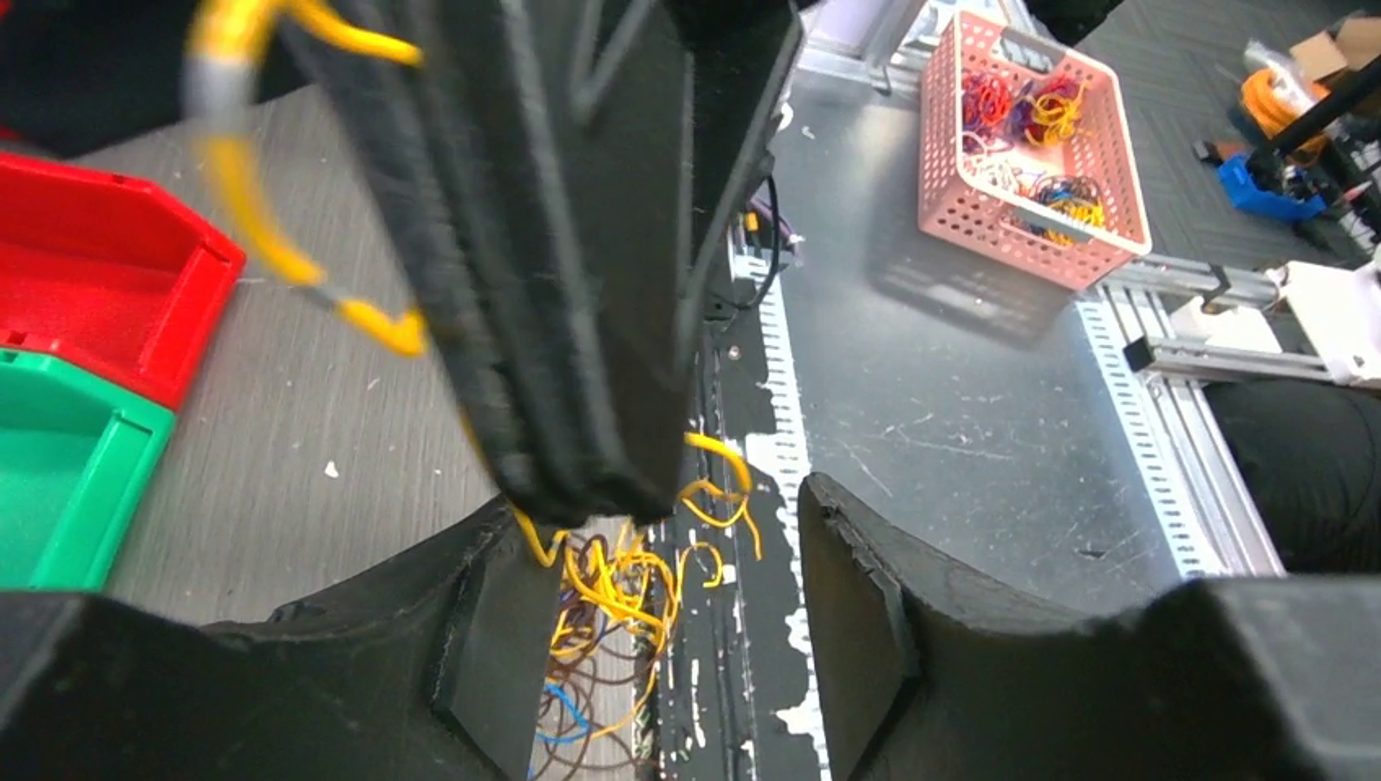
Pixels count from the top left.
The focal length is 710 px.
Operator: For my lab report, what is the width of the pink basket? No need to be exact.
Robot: 9 in
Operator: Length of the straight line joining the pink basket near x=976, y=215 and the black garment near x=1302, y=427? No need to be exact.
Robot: 16 in
